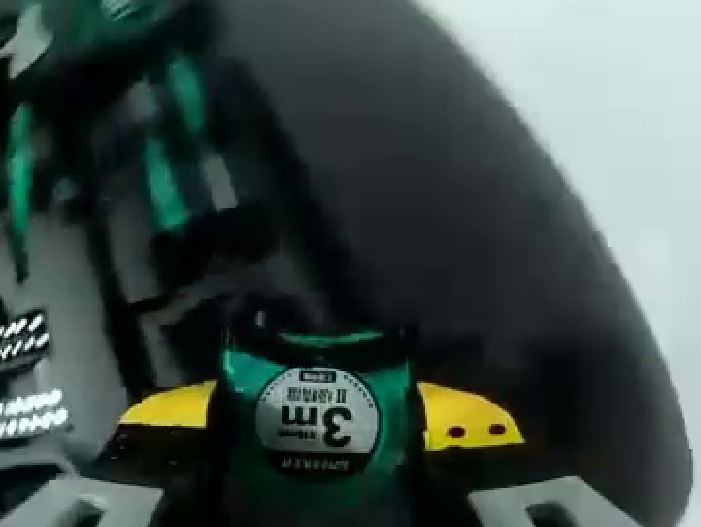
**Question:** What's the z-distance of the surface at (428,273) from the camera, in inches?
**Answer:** 8

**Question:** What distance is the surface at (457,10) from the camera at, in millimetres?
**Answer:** 299

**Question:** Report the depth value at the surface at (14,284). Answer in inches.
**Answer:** 6

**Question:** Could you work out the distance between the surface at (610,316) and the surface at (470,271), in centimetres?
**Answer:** 11

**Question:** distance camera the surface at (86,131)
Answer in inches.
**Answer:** 8

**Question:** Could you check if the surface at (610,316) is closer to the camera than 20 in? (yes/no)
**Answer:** yes

